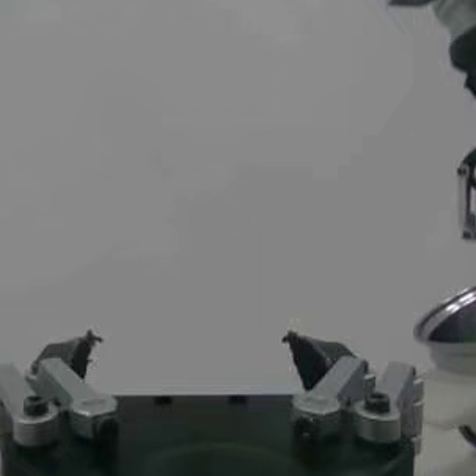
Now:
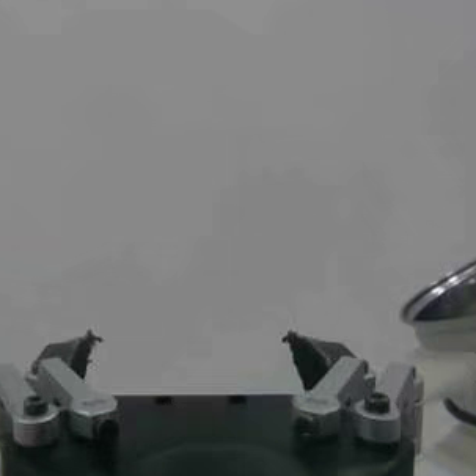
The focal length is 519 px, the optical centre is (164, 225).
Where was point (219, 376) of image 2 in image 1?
[222, 386]
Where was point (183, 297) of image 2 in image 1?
[187, 304]
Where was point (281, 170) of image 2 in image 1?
[292, 177]
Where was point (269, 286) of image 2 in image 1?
[276, 296]
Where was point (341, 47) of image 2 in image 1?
[357, 53]
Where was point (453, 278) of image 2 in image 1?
[468, 295]
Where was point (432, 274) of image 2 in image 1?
[445, 288]
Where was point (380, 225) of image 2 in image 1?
[392, 236]
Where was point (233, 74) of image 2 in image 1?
[245, 77]
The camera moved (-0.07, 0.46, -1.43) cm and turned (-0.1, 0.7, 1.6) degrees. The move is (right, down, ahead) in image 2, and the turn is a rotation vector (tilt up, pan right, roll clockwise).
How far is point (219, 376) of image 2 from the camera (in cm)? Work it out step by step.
Same point in image 1: (222, 386)
Lens distortion: small
With the camera's turn undone = (222, 386) rotated by (0.1, -0.7, -1.6) degrees = (220, 383)
Parallax in y = 383 - 376 = 7 px, too small to triangulate
Depth by eye ≈ 64.7 cm
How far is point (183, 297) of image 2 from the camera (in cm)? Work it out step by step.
Same point in image 1: (187, 304)
Lens distortion: small
With the camera's turn undone = (187, 304) rotated by (0.1, -0.7, -1.6) degrees = (183, 302)
Parallax in y = 302 - 297 = 5 px, too small to triangulate
Depth by eye ≈ 65.2 cm
